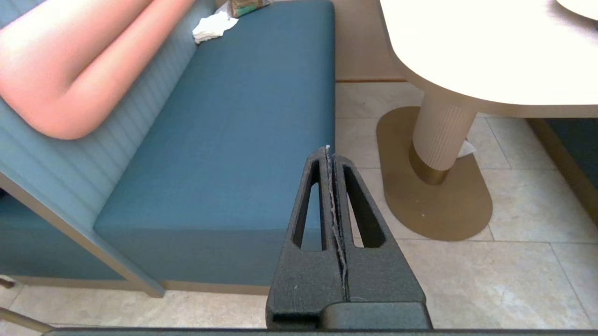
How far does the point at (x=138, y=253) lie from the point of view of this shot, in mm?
Approximately 696 mm.
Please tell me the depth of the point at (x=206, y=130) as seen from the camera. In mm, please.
Approximately 766 mm.
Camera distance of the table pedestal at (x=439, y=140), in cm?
Approximately 101.0 cm.
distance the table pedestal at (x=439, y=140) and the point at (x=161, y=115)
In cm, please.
Approximately 86.1 cm.
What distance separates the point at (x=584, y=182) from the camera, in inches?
Approximately 42.0 in.
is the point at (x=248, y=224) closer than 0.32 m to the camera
No.
